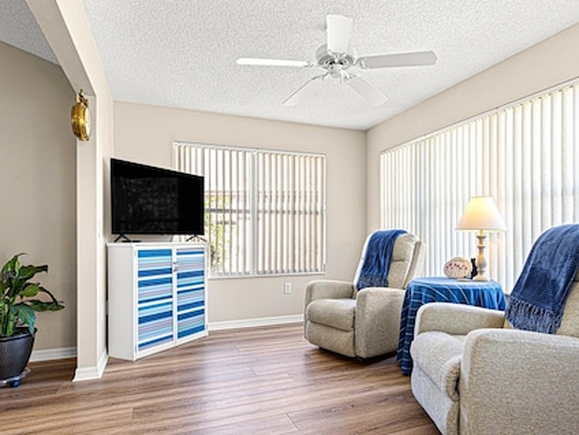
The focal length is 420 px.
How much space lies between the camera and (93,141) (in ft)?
10.7

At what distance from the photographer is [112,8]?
8.94ft

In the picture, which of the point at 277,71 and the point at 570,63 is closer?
the point at 570,63

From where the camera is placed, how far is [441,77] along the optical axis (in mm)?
3607

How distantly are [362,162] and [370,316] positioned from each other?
2.70 meters

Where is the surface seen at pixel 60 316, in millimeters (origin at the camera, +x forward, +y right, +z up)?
(3792, -1938, -856)

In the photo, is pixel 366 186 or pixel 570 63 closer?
pixel 570 63

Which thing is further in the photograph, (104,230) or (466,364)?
(104,230)

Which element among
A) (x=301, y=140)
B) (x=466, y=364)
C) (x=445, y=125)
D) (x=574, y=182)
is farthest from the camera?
(x=301, y=140)

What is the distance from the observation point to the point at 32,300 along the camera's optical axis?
140 inches

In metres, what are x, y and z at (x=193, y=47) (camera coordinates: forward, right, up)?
(3.21, -0.68, 1.23)

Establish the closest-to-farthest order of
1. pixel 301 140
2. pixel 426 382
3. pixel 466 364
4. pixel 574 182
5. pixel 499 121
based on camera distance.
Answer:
pixel 466 364 < pixel 426 382 < pixel 574 182 < pixel 499 121 < pixel 301 140

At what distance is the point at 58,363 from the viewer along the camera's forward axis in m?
3.62

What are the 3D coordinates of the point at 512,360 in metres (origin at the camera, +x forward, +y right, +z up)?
(1.71, 0.97, -0.62)

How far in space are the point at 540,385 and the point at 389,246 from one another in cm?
213

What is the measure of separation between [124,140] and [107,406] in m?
2.77

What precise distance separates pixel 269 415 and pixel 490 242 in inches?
90.1

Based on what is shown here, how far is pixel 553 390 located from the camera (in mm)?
1717

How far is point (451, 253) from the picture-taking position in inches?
155

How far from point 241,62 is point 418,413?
2.33 meters

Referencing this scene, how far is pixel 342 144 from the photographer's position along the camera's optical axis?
5410 mm

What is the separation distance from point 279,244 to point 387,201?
1.41 meters

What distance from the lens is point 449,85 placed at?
12.5ft
